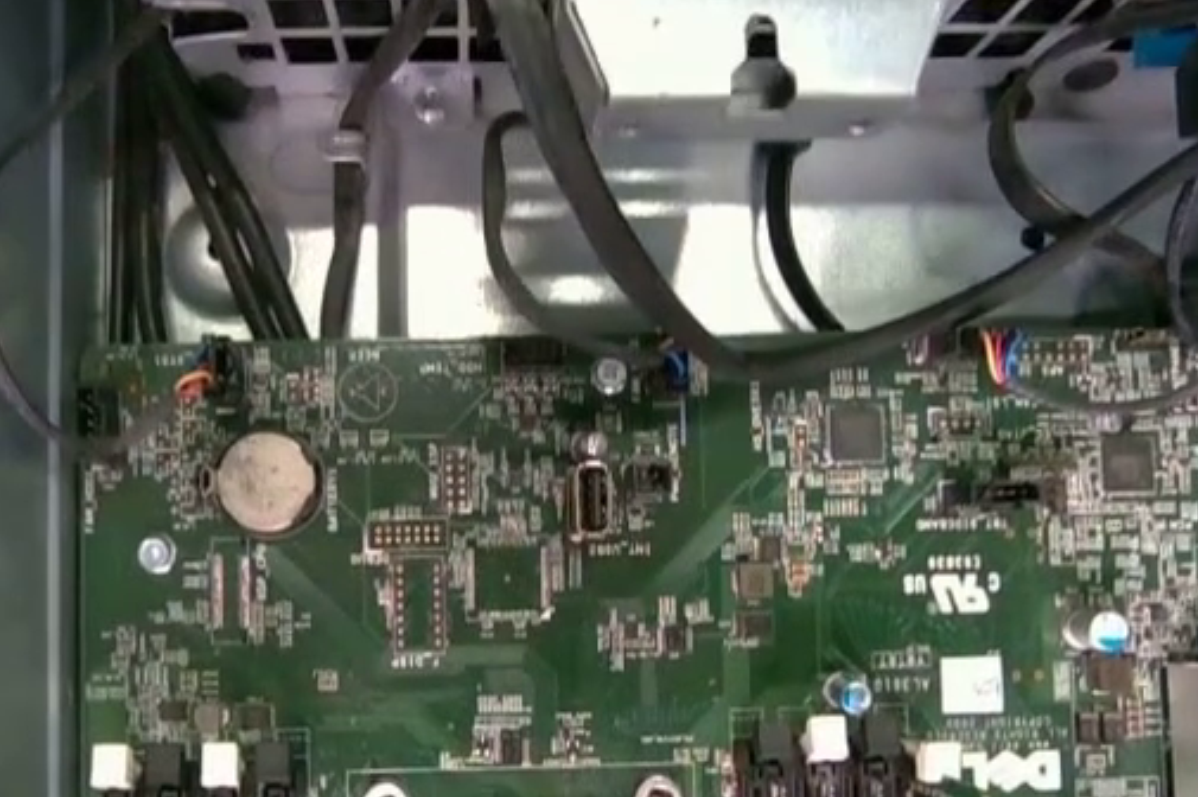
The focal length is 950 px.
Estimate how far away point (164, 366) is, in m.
0.196
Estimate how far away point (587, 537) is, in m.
0.195
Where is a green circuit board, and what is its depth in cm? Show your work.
Location: (492, 577)
Edges: (80, 691), (1164, 720)
Apparent span = sqrt((1164 - 80)^2 + (720 - 691)^2) = 1084 px
Physical span ≈ 22.5 cm
Depth = focal length * physical span / apparent span = 950 * 22.5 / 1084 = 19.7 cm
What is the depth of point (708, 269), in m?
0.212
